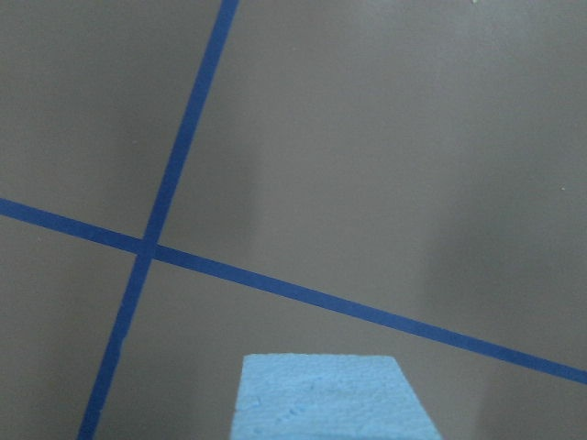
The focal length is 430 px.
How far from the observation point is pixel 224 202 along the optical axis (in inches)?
11.03

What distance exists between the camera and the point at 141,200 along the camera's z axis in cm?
27.2

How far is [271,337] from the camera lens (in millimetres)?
292

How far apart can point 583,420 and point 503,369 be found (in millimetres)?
85

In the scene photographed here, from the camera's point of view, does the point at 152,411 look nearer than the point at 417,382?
Yes

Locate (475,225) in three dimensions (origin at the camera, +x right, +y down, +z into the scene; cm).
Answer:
(13.1, 0.3, 30.6)

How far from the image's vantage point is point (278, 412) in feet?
0.311

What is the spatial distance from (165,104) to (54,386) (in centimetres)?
19.5

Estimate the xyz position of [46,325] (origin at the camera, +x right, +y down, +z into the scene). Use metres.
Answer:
(-0.157, 0.066, 0.270)

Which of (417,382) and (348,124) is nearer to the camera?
(348,124)

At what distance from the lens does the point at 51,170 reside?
26.3cm

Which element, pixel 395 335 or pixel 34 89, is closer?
pixel 34 89

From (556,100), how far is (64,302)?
1.196 feet

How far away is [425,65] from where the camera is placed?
0.290 meters

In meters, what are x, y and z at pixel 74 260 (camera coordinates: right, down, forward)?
(-0.138, 0.025, 0.269)

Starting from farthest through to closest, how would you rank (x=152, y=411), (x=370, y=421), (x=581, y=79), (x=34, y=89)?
1. (x=581, y=79)
2. (x=152, y=411)
3. (x=34, y=89)
4. (x=370, y=421)

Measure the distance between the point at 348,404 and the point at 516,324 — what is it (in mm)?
271

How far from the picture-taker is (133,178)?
0.887 feet

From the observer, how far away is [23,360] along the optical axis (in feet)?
0.886

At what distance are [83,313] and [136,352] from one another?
4.2cm

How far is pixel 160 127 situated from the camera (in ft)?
0.887

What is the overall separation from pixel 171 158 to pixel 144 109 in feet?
0.111

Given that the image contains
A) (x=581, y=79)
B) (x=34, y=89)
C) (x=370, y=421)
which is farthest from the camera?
(x=581, y=79)
